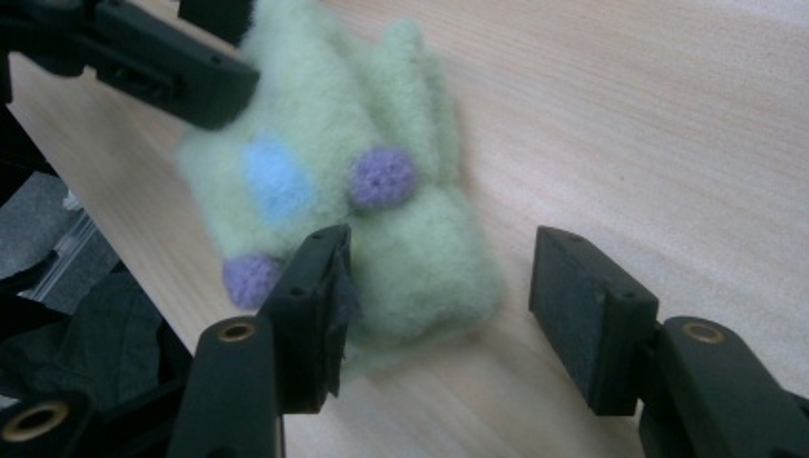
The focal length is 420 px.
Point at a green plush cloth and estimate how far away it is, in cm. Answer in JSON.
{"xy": [334, 153], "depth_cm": 10.9}
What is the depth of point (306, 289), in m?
0.069
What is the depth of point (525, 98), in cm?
13.6
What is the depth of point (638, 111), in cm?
12.2
